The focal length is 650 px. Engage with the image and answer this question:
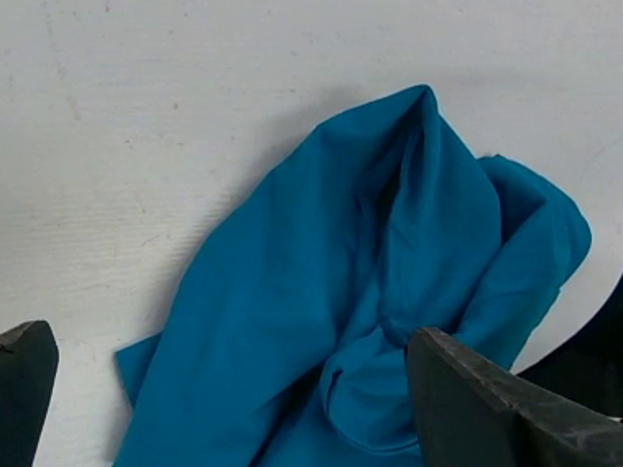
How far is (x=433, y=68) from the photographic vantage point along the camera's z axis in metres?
0.43

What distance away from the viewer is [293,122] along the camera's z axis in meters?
0.38

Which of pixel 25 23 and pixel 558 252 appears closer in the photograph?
pixel 25 23

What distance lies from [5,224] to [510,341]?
0.855ft

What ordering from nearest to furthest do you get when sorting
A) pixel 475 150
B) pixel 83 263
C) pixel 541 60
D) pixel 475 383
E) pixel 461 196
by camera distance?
1. pixel 475 383
2. pixel 83 263
3. pixel 461 196
4. pixel 475 150
5. pixel 541 60

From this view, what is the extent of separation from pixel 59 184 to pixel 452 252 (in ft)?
0.67

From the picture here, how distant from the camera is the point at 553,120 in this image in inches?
18.27

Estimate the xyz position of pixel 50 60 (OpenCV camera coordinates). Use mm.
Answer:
(-135, -90, 326)

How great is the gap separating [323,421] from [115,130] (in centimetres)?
18.3

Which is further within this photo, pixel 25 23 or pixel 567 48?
pixel 567 48

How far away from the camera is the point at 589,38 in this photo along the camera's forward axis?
489 millimetres

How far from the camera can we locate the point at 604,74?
0.49 meters

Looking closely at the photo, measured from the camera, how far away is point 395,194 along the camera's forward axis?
349 millimetres

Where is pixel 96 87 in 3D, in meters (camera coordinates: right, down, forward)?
(-0.113, -0.076, 0.334)

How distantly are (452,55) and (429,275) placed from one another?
0.17 meters

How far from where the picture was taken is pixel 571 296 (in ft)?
1.47

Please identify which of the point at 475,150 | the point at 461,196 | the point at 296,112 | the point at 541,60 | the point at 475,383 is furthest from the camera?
the point at 541,60

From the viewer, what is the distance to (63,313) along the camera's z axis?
0.31 metres

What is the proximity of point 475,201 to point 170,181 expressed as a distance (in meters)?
0.16

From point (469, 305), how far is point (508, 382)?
8.90 inches

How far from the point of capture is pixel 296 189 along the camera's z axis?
1.087 ft

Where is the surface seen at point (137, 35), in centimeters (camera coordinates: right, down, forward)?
(-9.5, -10.7, 34.7)

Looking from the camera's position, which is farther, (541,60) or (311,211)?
(541,60)
